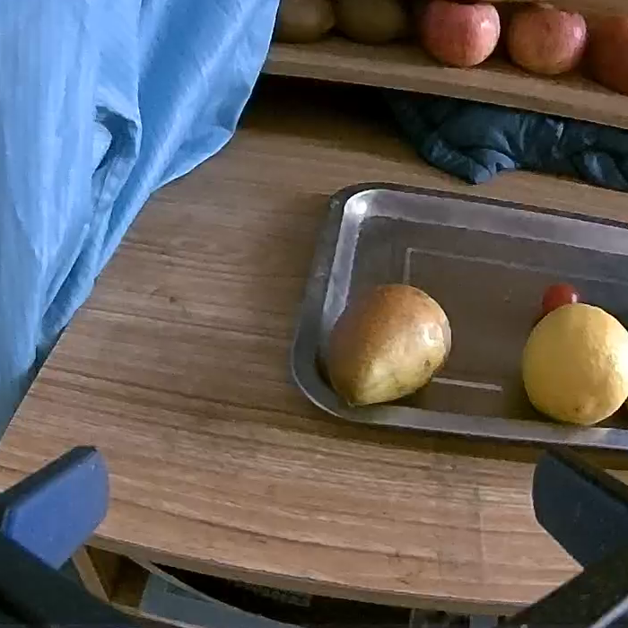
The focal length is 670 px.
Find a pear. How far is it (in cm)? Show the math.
Position in the image: (386, 344)
Endpoints: (346, 307), (425, 386)
Apparent size = sqrt((425 - 346)^2 + (386 - 307)^2) = 112 px
Real size ≈ 5.1 cm
Depth = focal length * real size / apparent size = 670 * 5.1 / 112 = 30.5 cm
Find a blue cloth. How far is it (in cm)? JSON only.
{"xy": [46, 10], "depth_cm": 27.0}
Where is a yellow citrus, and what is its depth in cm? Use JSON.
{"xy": [580, 363], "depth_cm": 28.4}
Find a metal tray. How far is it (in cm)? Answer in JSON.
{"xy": [386, 218], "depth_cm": 43.8}
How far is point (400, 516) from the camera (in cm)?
27.0
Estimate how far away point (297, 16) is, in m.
0.493
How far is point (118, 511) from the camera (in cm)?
26.1
